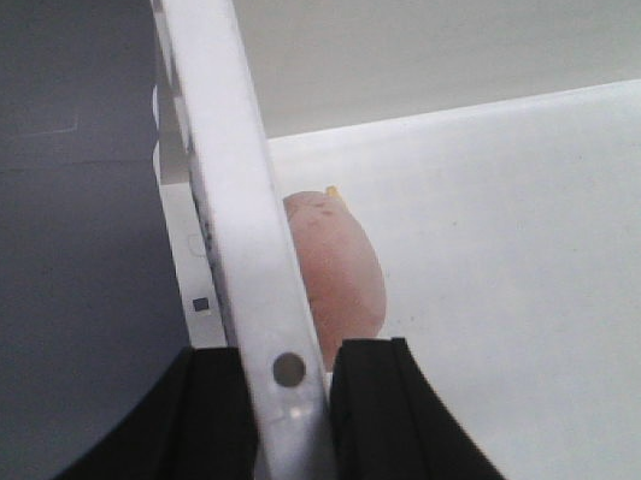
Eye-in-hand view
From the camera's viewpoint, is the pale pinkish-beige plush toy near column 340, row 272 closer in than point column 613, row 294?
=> Yes.
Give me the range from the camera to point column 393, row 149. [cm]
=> Approx. 38.7 cm.
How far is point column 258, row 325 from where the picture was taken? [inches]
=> Approx. 4.1 in.
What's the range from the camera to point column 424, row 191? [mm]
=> Approx. 387 mm.
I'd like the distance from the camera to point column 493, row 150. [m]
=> Approx. 0.405 m.
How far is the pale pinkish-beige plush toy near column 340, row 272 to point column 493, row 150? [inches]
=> Approx. 6.5 in.
